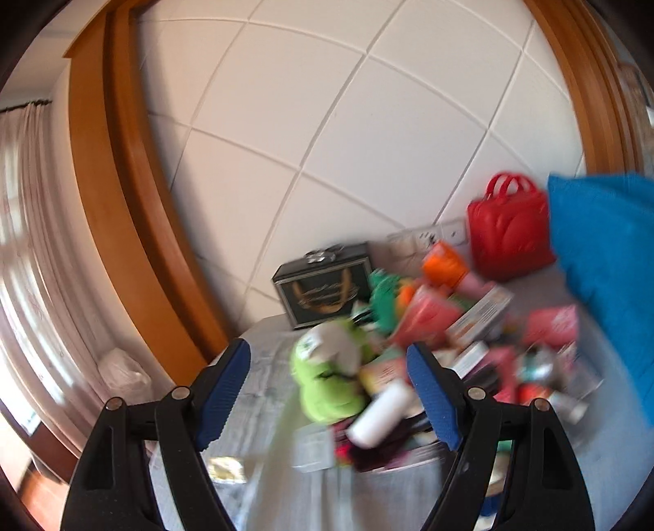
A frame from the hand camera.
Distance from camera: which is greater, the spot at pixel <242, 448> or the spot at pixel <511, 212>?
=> spot at pixel <511, 212>
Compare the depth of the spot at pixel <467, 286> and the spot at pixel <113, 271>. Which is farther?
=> spot at pixel <113, 271>
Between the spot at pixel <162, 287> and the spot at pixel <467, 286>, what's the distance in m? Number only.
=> 0.882
